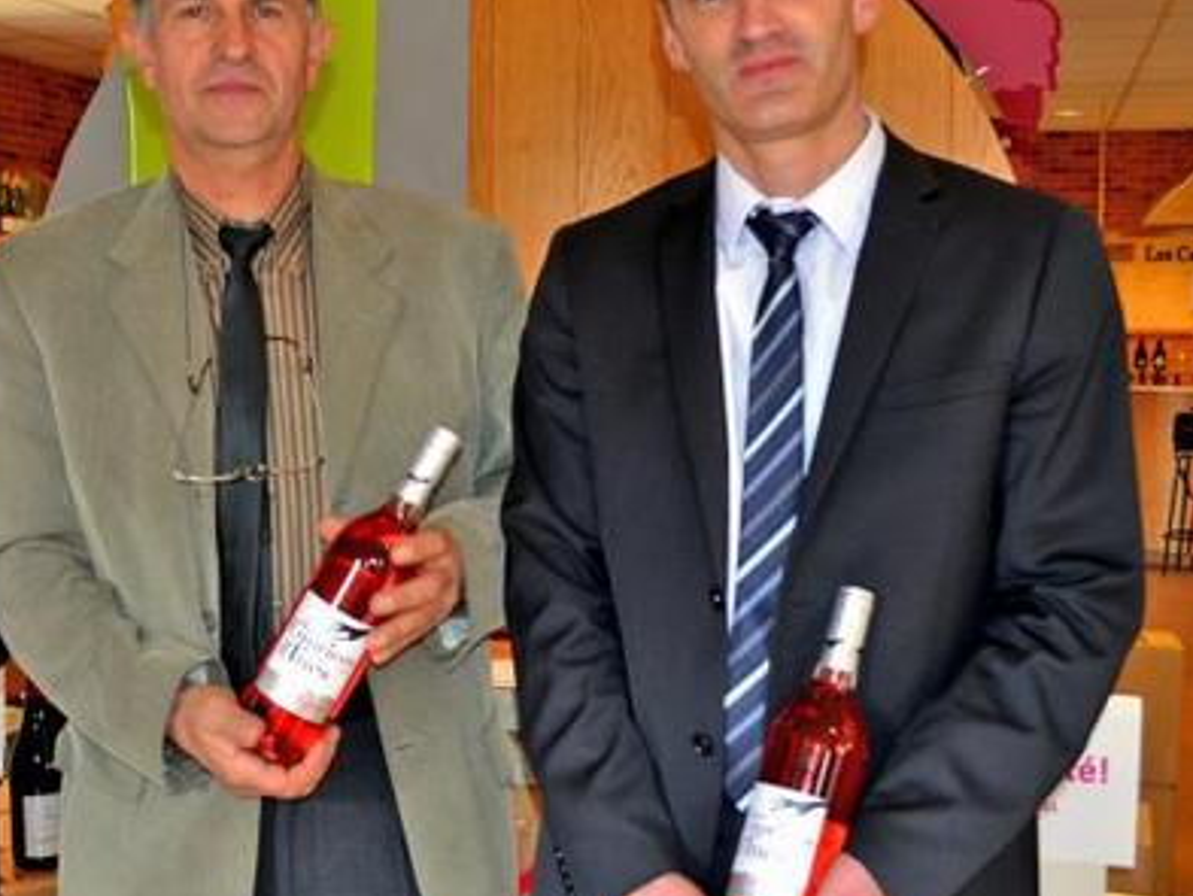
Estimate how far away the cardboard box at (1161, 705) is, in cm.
421.1
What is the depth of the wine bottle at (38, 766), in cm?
266.6
